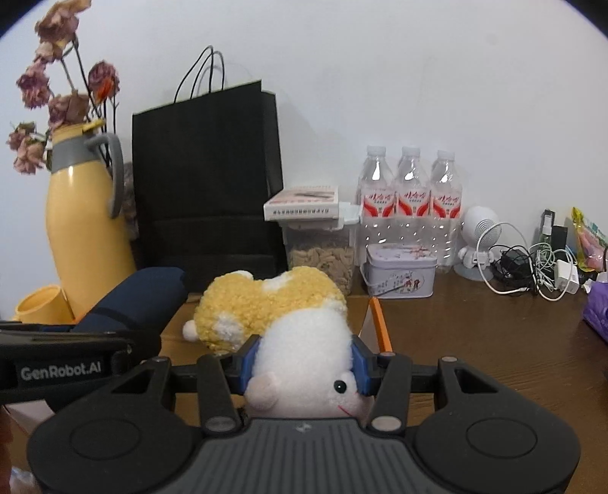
Prompt: Is the tin near <399, 274> nearer than 90 cm to the camera or not? Reply YES or NO.
Response: YES

Prompt: For the spot at <252, 249> and the spot at <251, 302>, whose distance to the camera is larger?
Response: The farther one is the spot at <252, 249>.

Prompt: If I'm looking through this camera, how far away is the spot at <424, 159>? A rough figure will do.
Response: Looks like 45 cm.

